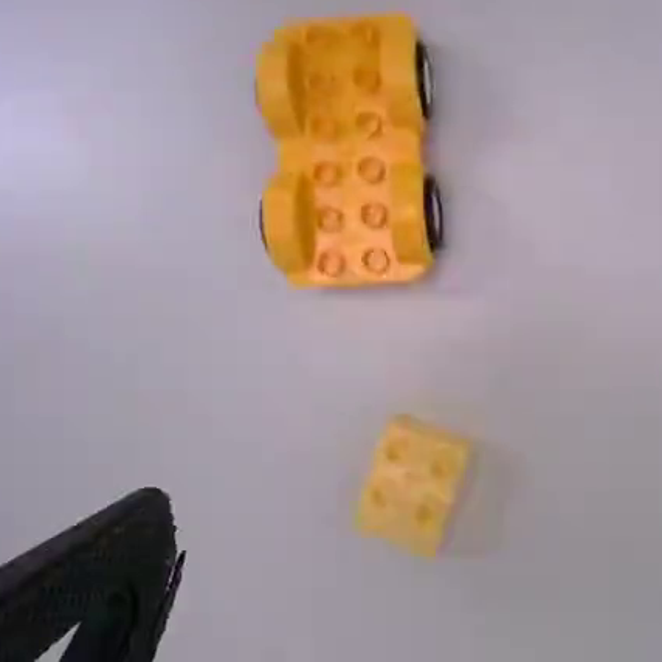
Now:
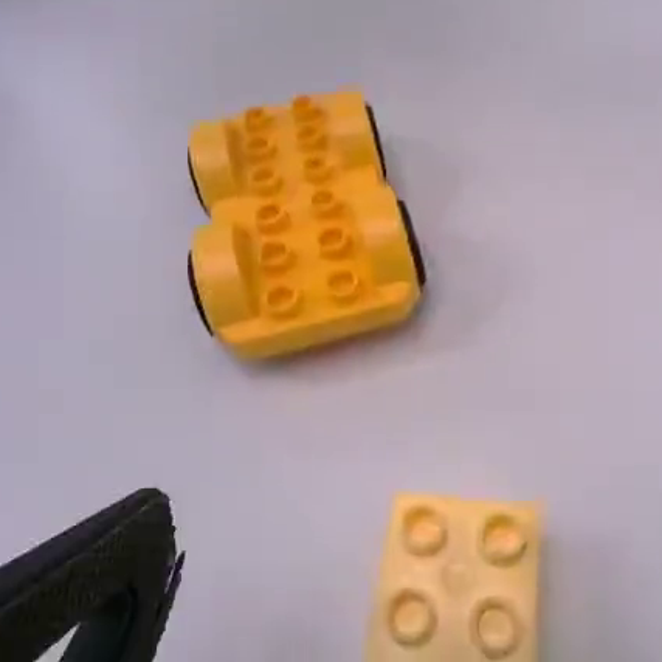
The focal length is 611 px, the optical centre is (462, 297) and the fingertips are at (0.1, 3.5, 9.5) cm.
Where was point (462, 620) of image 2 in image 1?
[410, 501]
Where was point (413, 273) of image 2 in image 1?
[427, 253]
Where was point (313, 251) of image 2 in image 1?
[356, 219]
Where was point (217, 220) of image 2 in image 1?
[281, 168]
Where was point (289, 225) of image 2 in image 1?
[339, 184]
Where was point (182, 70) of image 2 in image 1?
out of view
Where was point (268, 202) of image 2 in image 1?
[323, 156]
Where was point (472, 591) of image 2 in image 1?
[419, 487]
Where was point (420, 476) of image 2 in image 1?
[420, 397]
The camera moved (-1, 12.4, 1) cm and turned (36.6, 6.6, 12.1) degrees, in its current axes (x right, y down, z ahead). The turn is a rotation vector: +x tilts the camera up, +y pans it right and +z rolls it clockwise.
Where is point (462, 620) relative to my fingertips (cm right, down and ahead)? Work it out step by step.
Same point in image 1: (410, 501)
Lens distortion: small
Corrected for the turn = (410, 501) rotated by (-36.6, -6.6, -12.1) degrees = (413, 1206)
Parallax in y = 1206 - 620 = 586 px
Pixels from centre = 1206 - 297 = 909 px
Depth = (focal length * move down - pixels from centre * move ahead) / parallax = (611 * 12.4 - 909 * 1) / 586 = (7576.4 - 909) / 586 = 6667.4 / 586 = 11.4 cm
Right of the camera = (x - centre x) * depth / focal length = (462 - 462) * 11.4 / 611 = 0.0 cm
Down from the camera = (y - centre y) * depth / focal length = (620 - 297) * 11.4 / 611 = 6.0 cm
Offset = (right, down, depth) - fingertips = (0.0, 6.0, 11.4) - (0.1, 3.5, 9.5) = (-0.1, 2.5, 1.9) cm
Would closing now pinch that exact spot? no
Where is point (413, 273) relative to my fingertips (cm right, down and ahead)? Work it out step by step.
Same point in image 1: (427, 253)
Lens distortion: small
Corrected for the turn = (427, 253) rotated by (-36.6, -6.6, -12.1) degrees = (378, 706)
Parallax in y = 706 - 273 = 433 px
Pixels from centre = 706 - 297 = 409 px
Depth = (focal length * move down - pixels from centre * move ahead) / parallax = (611 * 12.4 - 409 * 1) / 433 = (7576.4 - 409) / 433 = 7167.4 / 433 = 16.6 cm
Right of the camera = (x - centre x) * depth / focal length = (413 - 462) * 16.6 / 611 = -1.3 cm
Down from the camera = (y - centre y) * depth / focal length = (273 - 297) * 16.6 / 611 = -0.7 cm
Offset = (right, down, depth) - fingertips = (-1.3, -0.7, 16.6) - (0.1, 3.5, 9.5) = (-1.4, -4.2, 7.1) cm
Would closing now pinch that exact spot? no
